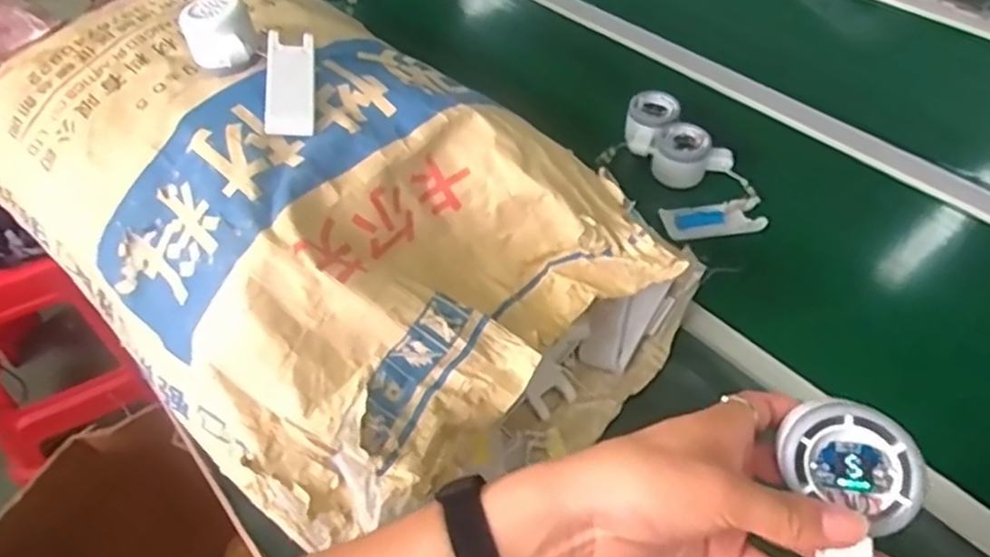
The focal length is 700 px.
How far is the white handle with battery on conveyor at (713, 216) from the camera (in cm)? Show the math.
Opposite edges: (666, 232), (766, 217)
True size ≈ 10.8 cm
Size in the image = √((766 − 666)² + (232 − 217)²) = 101 px
Depth = focal length × true size / size in the image = 700 × 10.8 / 101 = 74.9 cm
